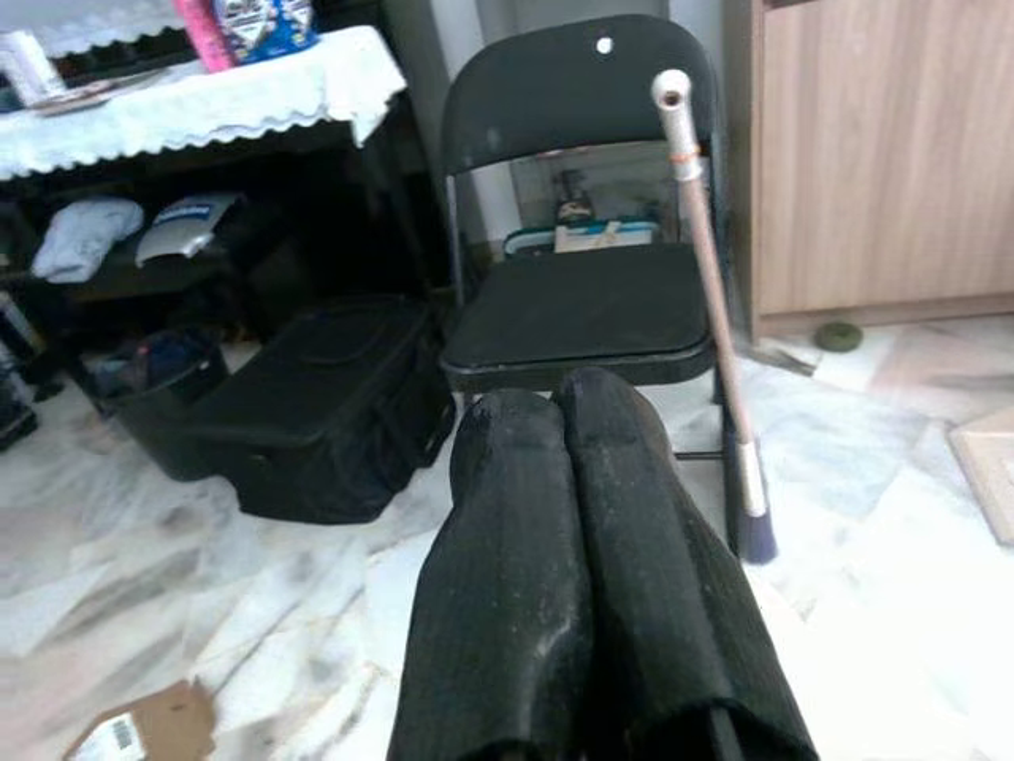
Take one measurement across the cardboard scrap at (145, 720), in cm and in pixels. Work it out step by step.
True size ≈ 18.8 cm
Edges: (94, 720), (214, 720)
Size in pixels = 214 − 94 = 120 px
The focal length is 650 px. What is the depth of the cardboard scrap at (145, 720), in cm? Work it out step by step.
Depth = focal length × true size ÷ size in pixels = 650 × 18.8 ÷ 120 = 101.8 cm
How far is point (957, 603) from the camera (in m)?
0.904
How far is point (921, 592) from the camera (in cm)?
92.5
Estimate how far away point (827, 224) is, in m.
1.261
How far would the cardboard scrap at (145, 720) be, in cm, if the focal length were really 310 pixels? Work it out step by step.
Depth = focal length × true size ÷ size in pixels = 310 × 18.8 ÷ 120 = 48.6 cm
